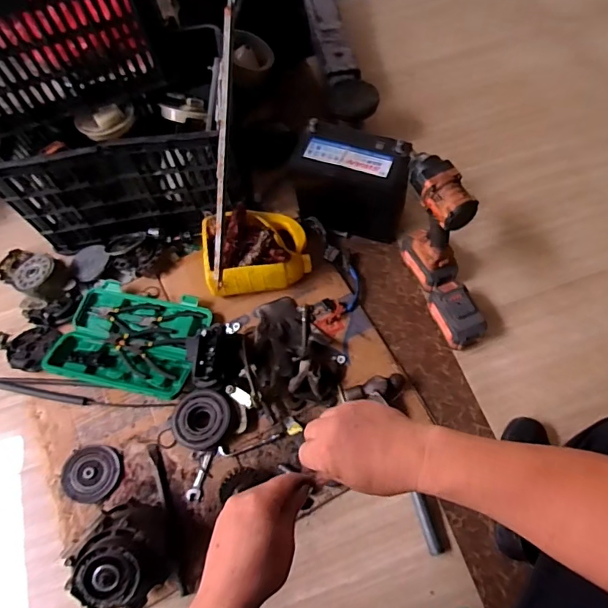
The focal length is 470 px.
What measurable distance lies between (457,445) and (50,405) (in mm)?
904

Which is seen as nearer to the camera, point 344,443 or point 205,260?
point 344,443

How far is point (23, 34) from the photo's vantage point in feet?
2.893

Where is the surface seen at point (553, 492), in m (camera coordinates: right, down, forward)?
(0.188, 0.142, 0.327)

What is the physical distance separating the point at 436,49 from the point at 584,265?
83.3 centimetres

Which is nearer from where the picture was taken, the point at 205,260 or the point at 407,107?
the point at 205,260

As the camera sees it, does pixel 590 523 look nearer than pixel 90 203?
Yes

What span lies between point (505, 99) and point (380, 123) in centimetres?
35.9

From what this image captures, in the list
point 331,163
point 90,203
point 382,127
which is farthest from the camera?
point 382,127

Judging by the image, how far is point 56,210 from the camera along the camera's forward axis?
3.542 ft

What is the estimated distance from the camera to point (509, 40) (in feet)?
4.666

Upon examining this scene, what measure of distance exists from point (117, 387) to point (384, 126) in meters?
0.930

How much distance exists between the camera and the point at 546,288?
1.001m

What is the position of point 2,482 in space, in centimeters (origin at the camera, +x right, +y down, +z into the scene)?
(-63.1, 38.2, 103.6)

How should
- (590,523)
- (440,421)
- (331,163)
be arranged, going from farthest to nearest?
(331,163) → (440,421) → (590,523)

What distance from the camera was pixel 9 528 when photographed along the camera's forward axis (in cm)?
106.9

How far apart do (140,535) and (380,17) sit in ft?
5.160

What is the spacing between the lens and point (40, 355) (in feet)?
3.425

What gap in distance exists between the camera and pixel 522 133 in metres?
1.230

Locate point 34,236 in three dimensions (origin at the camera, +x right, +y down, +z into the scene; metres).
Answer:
(-0.658, -0.162, 1.235)

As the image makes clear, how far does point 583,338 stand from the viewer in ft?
3.124

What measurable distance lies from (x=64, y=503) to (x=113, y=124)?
0.771 meters

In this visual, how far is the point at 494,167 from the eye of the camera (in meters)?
1.190
